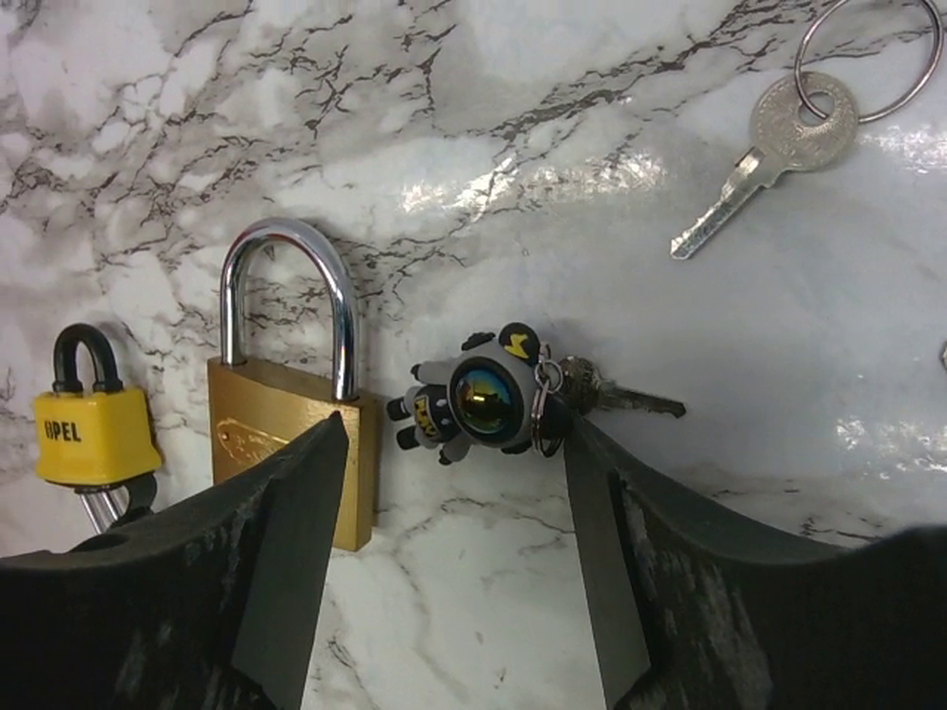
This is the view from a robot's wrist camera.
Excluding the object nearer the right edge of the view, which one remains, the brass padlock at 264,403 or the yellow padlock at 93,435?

the yellow padlock

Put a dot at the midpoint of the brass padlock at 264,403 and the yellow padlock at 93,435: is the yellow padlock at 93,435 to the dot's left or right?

left

